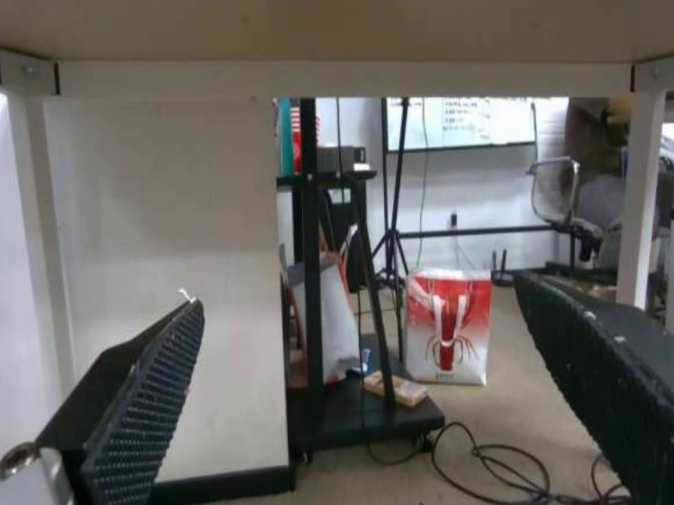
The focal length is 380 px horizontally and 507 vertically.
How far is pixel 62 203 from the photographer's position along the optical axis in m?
0.73

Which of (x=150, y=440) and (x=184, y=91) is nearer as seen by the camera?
(x=150, y=440)

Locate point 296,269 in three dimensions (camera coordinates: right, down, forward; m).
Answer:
(-0.122, 0.041, 1.152)

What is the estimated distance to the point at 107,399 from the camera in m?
0.07

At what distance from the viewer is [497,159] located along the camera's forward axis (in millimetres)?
3087

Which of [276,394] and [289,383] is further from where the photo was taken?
[289,383]

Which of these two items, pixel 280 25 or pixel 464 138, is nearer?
pixel 280 25

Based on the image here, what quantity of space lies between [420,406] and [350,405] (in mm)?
194

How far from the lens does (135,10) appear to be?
1.482 feet

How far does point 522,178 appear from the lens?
123.76 inches

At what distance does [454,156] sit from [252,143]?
2.53 meters

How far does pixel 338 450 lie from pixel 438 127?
6.997ft

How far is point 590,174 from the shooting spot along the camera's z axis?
5.786 feet

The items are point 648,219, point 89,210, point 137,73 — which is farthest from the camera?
point 648,219

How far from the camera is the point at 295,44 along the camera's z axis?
594 millimetres

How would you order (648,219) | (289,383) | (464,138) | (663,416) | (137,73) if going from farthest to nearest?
(464,138) > (289,383) > (648,219) > (137,73) > (663,416)

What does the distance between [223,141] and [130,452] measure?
75.5 cm

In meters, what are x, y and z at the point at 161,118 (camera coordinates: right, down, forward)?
(-0.353, -0.202, 0.747)

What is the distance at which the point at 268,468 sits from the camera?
847 mm

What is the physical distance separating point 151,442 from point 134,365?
0.045 ft

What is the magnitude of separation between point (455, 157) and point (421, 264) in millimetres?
693

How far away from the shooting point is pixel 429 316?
134.7 centimetres

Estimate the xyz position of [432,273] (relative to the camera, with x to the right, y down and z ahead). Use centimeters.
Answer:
(35.0, 6.0, 137.5)
